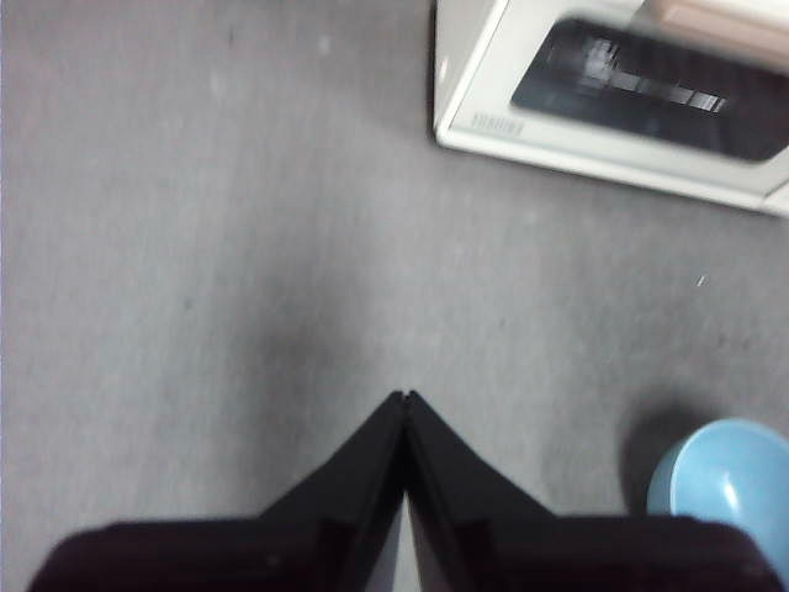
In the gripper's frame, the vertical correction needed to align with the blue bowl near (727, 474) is 7.2 inches down.
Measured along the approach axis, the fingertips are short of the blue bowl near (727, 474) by 8.6 inches.
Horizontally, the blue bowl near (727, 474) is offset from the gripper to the right.
